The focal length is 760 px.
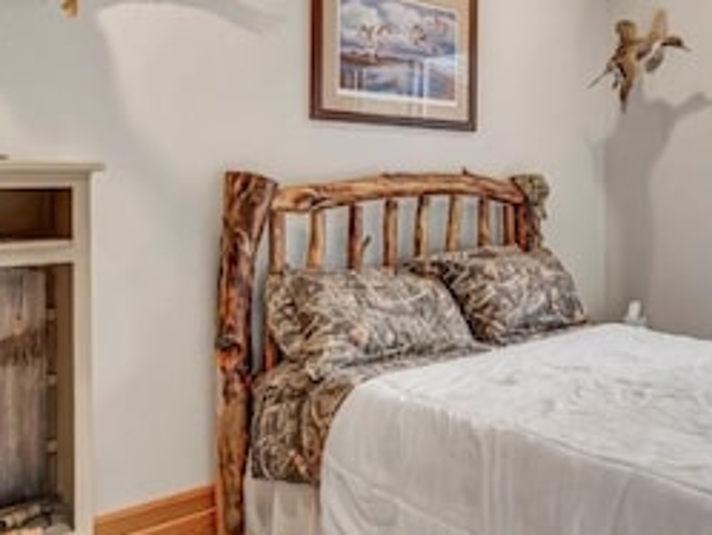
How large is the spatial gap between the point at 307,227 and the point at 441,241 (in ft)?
2.28

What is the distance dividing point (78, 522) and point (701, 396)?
171 cm

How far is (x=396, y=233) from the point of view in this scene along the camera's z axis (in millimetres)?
3270

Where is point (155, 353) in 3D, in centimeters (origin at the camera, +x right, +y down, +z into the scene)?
(-63, 27, 282)

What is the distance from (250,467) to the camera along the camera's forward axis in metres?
2.85

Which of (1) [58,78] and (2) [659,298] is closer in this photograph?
(1) [58,78]

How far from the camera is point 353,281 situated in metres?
2.82

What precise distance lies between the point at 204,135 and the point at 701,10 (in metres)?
2.44

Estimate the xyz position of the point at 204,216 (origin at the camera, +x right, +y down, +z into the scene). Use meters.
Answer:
(-0.49, -0.20, 2.85)

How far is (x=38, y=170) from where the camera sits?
2146mm

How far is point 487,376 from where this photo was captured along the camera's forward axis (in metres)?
2.33

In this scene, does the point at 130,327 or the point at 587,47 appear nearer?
the point at 130,327

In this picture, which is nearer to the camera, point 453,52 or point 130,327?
point 130,327

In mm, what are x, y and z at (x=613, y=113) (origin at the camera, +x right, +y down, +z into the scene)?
(1431, -852, 3927)

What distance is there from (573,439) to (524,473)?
0.45 feet

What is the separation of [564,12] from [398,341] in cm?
211

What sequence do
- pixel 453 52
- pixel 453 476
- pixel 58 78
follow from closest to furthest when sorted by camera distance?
pixel 453 476, pixel 58 78, pixel 453 52

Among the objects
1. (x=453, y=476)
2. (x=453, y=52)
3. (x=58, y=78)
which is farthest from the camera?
(x=453, y=52)

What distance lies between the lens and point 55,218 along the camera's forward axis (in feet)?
7.87

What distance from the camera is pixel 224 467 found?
286cm

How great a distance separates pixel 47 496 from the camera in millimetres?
2590

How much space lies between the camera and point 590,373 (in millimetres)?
2302

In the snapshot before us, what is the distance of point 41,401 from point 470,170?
191cm
